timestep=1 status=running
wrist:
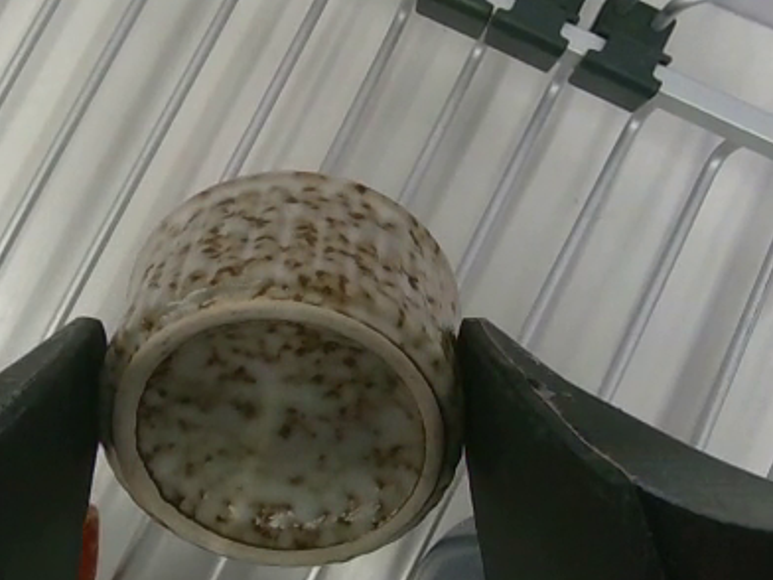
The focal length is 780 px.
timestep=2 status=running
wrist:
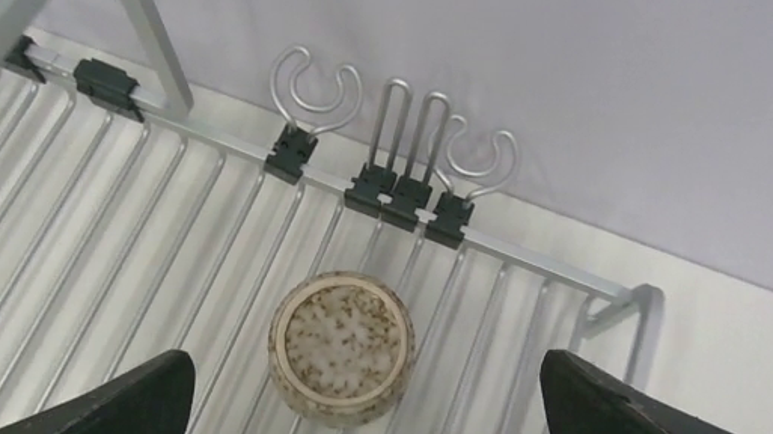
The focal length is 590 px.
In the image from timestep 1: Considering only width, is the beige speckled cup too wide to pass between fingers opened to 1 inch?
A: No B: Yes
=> B
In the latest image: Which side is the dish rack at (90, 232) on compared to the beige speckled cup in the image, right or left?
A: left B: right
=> A
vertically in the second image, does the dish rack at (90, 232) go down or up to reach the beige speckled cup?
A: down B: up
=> A
